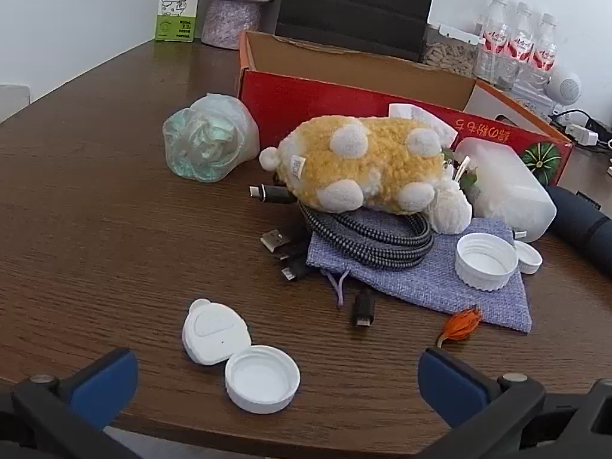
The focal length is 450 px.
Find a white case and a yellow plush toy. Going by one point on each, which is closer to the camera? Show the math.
White case: at (216, 331), depth ≈ 18.6 cm
Yellow plush toy: at (366, 164), depth ≈ 23.8 cm
Comparison: 18.6 < 23.8
Closer: white case
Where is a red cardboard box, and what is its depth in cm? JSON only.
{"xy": [330, 95], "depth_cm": 33.0}
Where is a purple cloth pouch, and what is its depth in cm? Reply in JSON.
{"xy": [431, 272], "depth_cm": 26.1}
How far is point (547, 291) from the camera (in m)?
0.273
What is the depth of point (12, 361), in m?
0.163
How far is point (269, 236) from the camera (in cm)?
26.3
